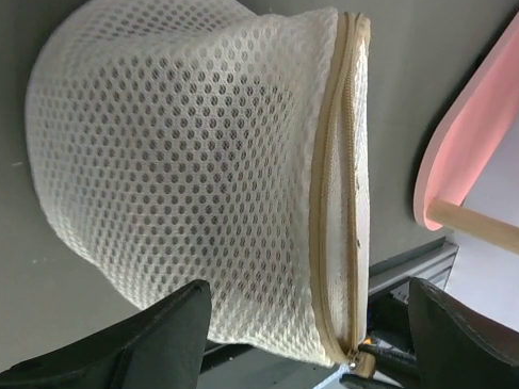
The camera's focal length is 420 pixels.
**To help a person at the camera spot the whiter round pouch at pixel (196, 124), should I tell them it's left or right of the beige zipper at pixel (353, 26)?**
left

**Would turning the camera to the left make the beige zipper at pixel (353, 26) drift toward the edge of the frame?**
yes

**If pixel rows were numbered from the bottom of the photo upward, which of the whiter round pouch at pixel (196, 124) or the beige zipper at pixel (353, 26) would sit on a lower-numbered row?**
the whiter round pouch

**For a loop over y counting down from height-1 in top-left-origin pixel coordinates, which is reached first, the whiter round pouch at pixel (196, 124) or the beige zipper at pixel (353, 26)?**
the whiter round pouch

